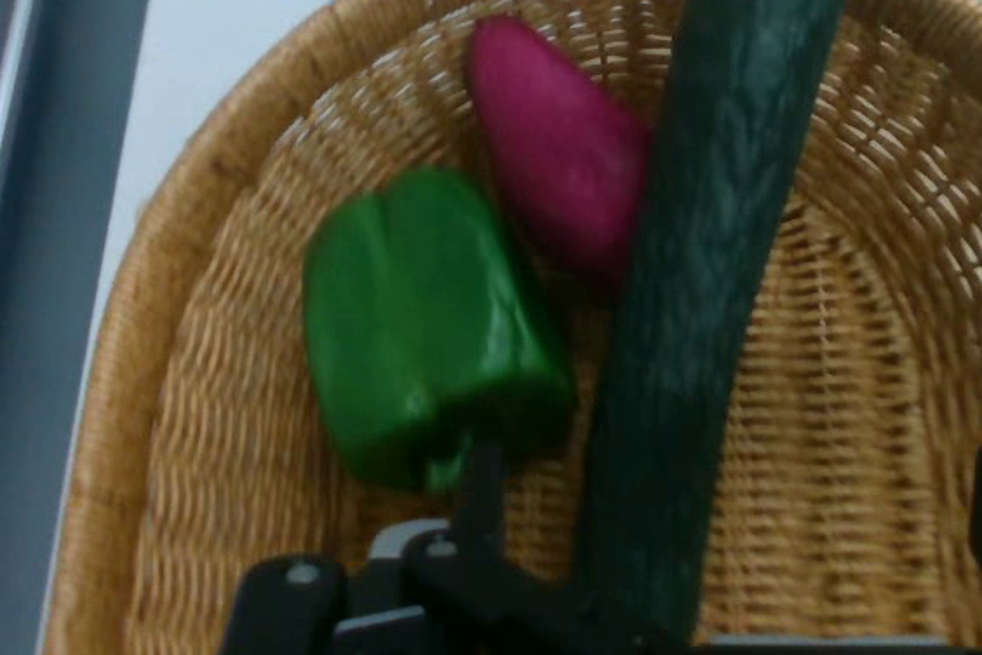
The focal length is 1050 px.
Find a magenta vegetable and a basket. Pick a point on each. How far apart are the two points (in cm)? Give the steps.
Magenta vegetable: pixel (558, 147), depth ≈ 28.8 cm
Basket: pixel (194, 391), depth ≈ 29.1 cm
Offset in the image plane ≈ 12.0 cm
Depth offset = 29.1 - 28.8 = 0.3 cm
Total distance = √(offset in the image plane² + depth offset²) = √(12.0² + 0.3²) = 12.0 cm
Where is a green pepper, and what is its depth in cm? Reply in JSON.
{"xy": [427, 323], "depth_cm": 27.1}
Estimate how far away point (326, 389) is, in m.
0.275
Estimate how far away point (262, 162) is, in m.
0.309
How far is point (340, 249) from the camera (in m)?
0.287
